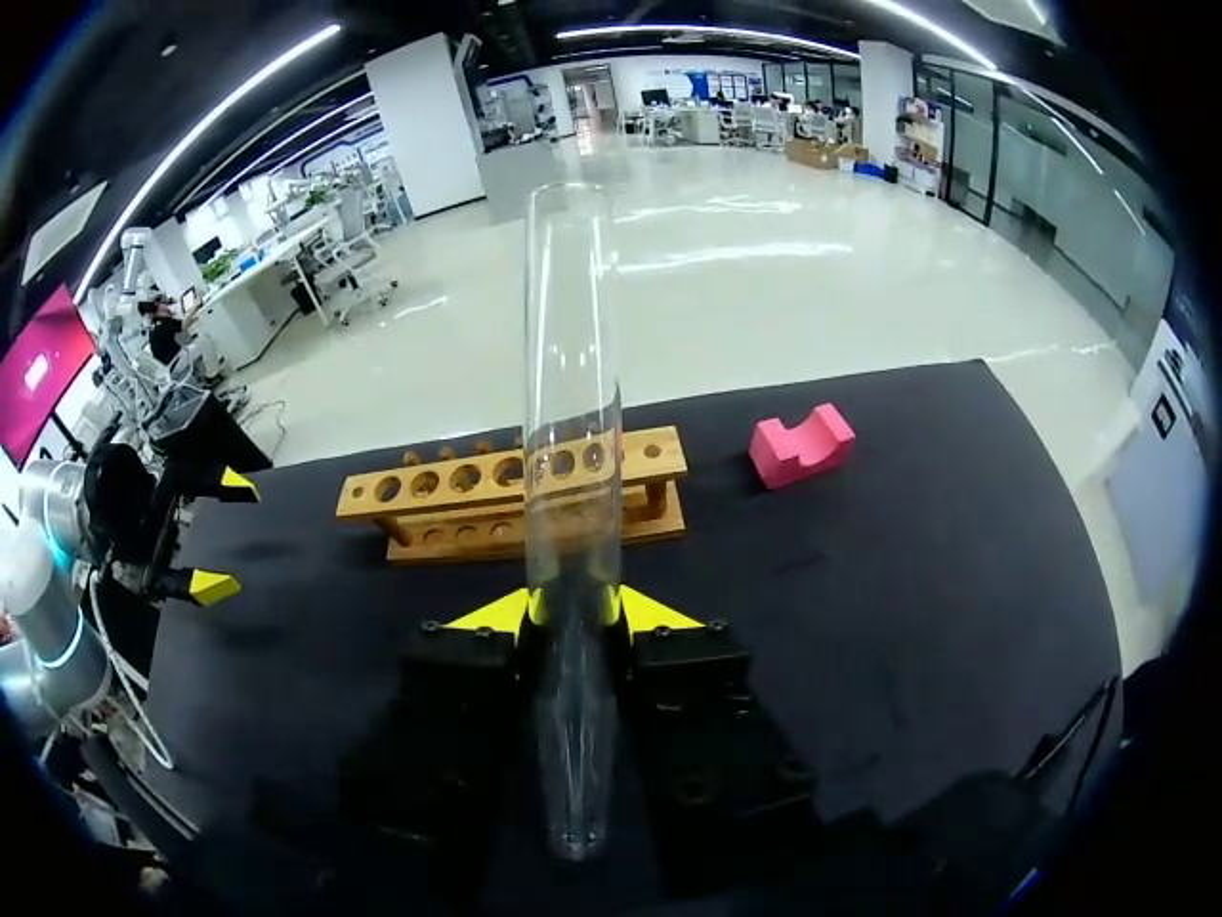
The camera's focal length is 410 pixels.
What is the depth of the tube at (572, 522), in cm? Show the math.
True span ≈ 2.2 cm
Opposite edges: (526, 522), (621, 522)
Apparent span = 621 − 526 = 95 px
Depth = focal length × true span / apparent span = 410 × 2.2 / 95 = 9.5 cm
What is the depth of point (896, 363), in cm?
150.5
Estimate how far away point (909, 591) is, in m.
0.216
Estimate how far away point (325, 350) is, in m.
2.341
